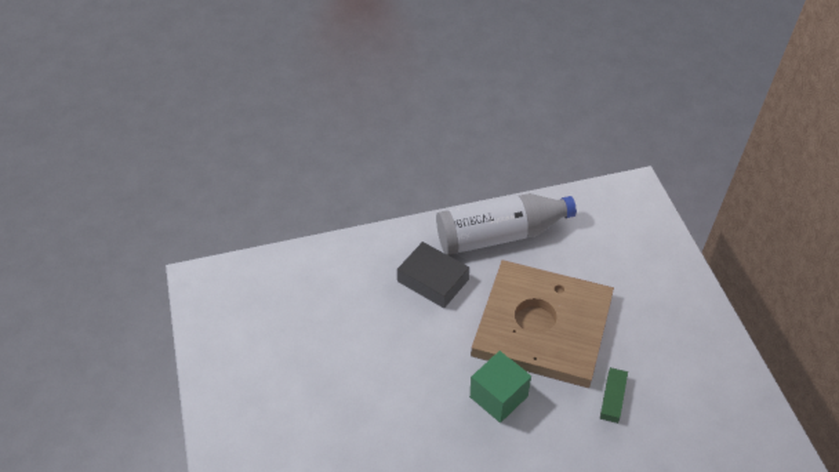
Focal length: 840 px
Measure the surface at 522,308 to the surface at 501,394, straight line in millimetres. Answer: 166
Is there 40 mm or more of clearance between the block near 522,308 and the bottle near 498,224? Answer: no
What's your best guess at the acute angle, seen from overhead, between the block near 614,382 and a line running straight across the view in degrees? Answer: 73
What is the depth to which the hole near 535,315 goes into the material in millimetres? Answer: 19
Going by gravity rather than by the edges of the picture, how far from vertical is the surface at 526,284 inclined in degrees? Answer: 90
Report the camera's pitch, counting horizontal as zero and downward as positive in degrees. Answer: 50
